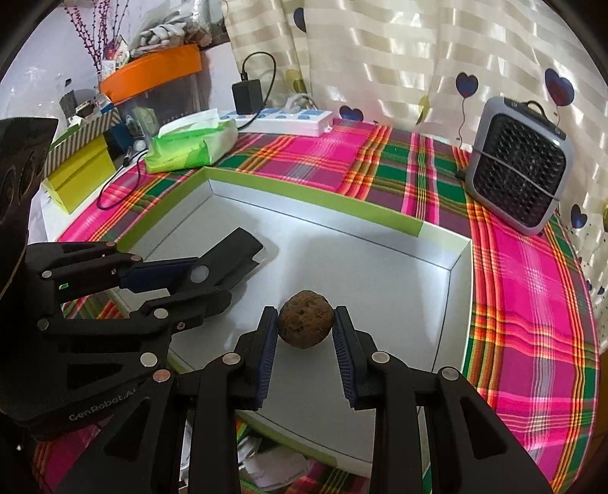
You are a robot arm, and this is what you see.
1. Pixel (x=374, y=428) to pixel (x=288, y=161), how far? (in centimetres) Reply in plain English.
About 28.3 cm apart.
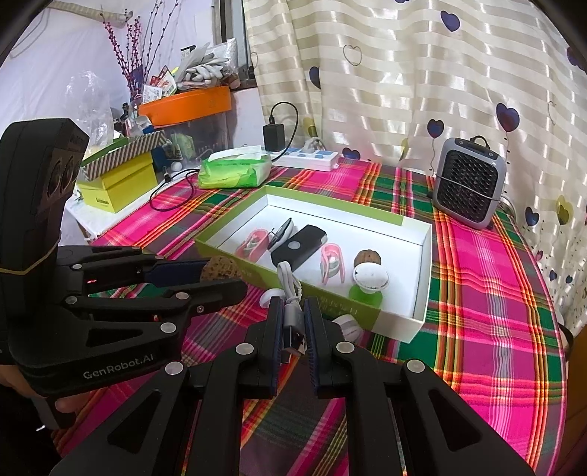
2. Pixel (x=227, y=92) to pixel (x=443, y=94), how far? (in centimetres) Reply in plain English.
About 54.7 cm apart.
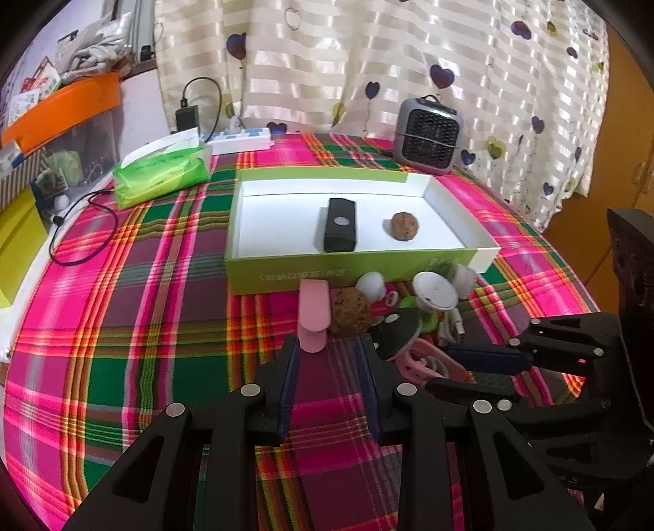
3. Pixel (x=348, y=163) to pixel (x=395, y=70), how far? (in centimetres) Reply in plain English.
About 28.4 cm apart.
